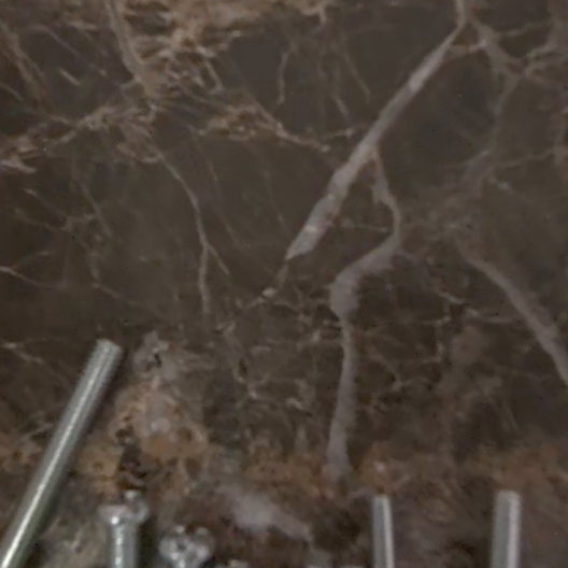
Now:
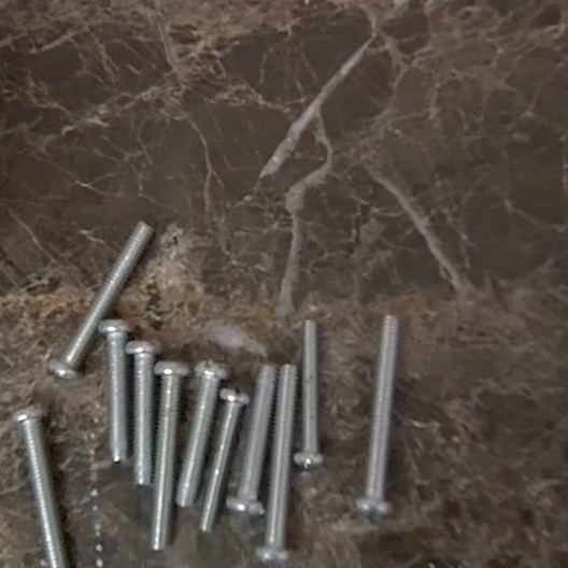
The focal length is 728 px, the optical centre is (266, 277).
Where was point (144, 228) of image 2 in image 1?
[109, 345]
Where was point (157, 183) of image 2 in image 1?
[122, 267]
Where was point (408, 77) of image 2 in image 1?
[518, 96]
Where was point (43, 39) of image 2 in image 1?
out of view
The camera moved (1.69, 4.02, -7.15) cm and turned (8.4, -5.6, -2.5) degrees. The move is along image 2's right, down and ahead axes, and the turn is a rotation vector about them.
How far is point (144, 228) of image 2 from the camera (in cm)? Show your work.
Same point in image 1: (109, 345)
Lens distortion: small
Without the rotation = (109, 345) rotated by (-8.4, 5.6, 2.5) degrees = (174, 447)
Parallax in y = 447 - 228 = 219 px
Pixels from centre = 447 - 277 = 170 px
Depth = (focal length * move down - pixels from centre * move ahead) / parallax = (728 * 4.02 - 170 * (-7.15)) / 219 = (2926.56 - (-1215.5)) / 219 = 4142.06 / 219 = 18.9 cm
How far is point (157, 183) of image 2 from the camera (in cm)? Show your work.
Same point in image 1: (122, 267)
Lens distortion: small, but non-square pixels can throw off triangulation
Depth: about 19.9 cm
